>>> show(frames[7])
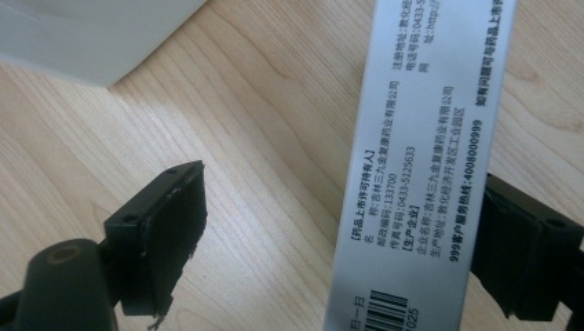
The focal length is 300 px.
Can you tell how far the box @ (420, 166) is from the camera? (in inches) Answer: 2.9
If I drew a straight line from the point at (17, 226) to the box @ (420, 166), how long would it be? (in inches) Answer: 8.8
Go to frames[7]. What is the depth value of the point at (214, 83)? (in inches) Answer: 6.5
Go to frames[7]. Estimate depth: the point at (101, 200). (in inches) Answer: 6.8
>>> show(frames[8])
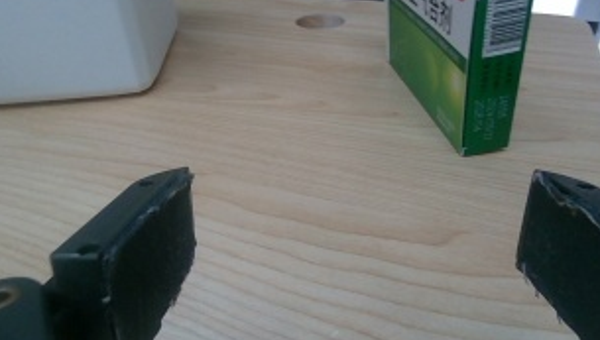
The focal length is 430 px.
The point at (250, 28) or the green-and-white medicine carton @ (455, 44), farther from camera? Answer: point at (250, 28)
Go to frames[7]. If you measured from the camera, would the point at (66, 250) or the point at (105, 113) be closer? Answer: point at (66, 250)
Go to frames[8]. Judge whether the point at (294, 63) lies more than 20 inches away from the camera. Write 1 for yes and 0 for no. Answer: 0
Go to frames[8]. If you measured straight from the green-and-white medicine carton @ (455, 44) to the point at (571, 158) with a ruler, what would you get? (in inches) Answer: 3.8
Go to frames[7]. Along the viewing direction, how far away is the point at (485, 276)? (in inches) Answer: 3.0
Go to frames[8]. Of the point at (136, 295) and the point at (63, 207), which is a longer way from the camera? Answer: point at (63, 207)
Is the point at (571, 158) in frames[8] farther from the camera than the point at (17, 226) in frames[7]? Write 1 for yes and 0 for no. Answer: 1
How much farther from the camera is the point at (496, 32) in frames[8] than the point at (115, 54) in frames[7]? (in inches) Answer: 2.0
